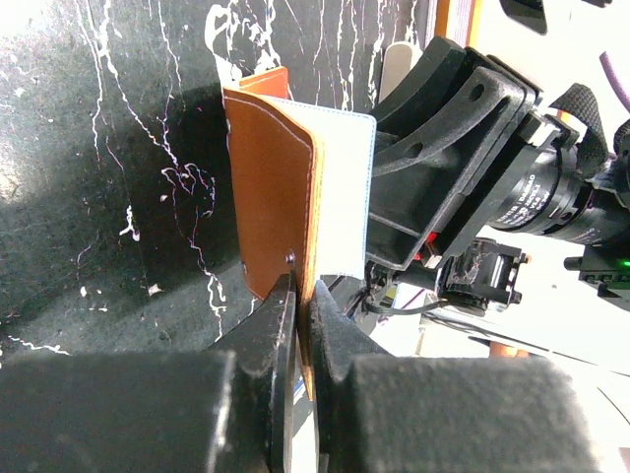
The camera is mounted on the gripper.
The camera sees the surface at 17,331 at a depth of 13 cm.
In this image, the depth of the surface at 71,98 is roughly 13 cm.
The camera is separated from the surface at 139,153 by 16 cm.
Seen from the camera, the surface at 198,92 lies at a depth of 18 cm.
